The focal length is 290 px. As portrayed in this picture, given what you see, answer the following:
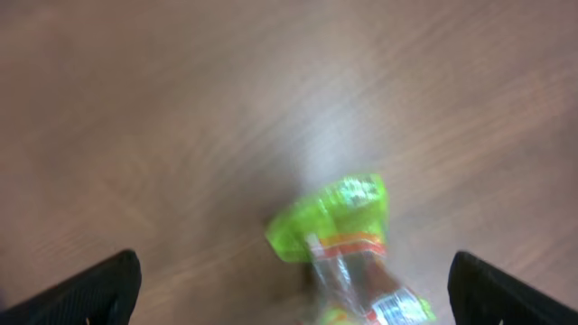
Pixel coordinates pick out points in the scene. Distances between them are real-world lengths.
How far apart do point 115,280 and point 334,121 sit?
0.955ft

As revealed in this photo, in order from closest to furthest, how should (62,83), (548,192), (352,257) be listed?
(352,257)
(548,192)
(62,83)

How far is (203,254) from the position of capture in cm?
33.6

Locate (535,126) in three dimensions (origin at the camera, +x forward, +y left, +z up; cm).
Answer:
(33.1, -27.9, 4.2)

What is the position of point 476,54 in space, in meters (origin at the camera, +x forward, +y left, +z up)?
(0.339, -0.217, 0.127)

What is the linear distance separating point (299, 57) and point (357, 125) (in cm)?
10.6

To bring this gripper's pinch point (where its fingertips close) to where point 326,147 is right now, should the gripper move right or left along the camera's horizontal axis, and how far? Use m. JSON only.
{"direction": "right", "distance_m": 0.043}

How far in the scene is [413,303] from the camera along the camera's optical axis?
0.24 metres

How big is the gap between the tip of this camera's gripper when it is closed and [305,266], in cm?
25.0

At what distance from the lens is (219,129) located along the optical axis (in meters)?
0.35

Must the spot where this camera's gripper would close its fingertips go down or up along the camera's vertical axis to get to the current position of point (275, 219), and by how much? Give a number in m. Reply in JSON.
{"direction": "down", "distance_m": 0.031}

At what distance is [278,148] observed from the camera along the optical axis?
34.1 centimetres

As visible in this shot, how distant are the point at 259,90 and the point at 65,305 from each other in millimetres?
307

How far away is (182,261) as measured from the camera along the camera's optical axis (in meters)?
0.34

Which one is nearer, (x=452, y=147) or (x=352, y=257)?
(x=352, y=257)

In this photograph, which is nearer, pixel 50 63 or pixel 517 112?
pixel 517 112

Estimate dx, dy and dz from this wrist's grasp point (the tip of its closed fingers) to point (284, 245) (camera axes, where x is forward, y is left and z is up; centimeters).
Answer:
(23.3, 0.5, -5.8)

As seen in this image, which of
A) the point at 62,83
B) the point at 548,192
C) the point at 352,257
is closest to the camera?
the point at 352,257

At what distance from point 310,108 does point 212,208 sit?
0.530 ft

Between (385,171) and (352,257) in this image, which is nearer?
(352,257)

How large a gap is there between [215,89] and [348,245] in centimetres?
23.1

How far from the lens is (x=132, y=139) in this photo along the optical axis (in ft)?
1.15

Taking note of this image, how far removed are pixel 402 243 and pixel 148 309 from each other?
299 mm

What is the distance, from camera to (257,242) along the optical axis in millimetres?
334

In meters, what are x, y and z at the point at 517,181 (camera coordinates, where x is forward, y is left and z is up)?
(0.328, -0.256, -0.021)

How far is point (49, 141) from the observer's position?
354 millimetres

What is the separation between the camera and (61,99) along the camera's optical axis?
0.36 m
